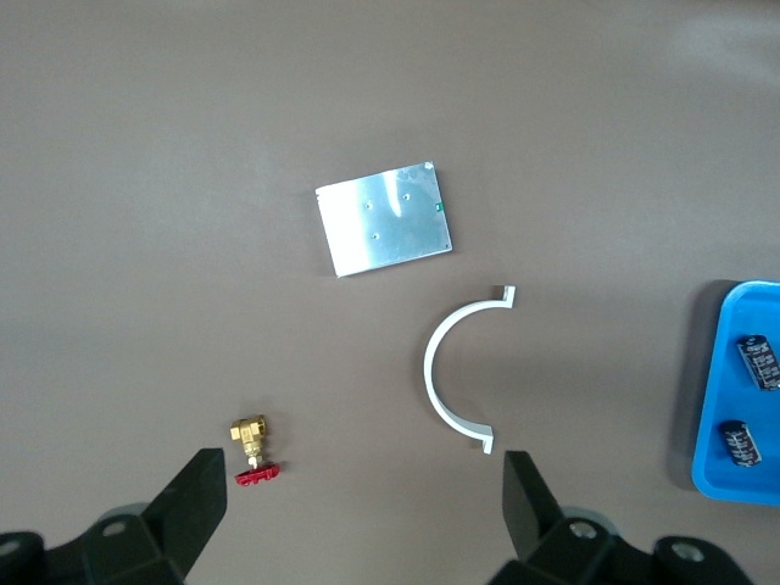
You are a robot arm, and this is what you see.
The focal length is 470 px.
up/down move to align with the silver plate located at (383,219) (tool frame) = Up: 12 cm.
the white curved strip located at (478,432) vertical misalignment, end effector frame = Down: 13 cm.
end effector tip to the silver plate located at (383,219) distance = 38 cm.
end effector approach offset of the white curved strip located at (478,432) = 38 cm.
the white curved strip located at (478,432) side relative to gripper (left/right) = Right.
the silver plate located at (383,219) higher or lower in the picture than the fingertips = Higher.
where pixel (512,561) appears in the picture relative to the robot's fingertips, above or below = Below.
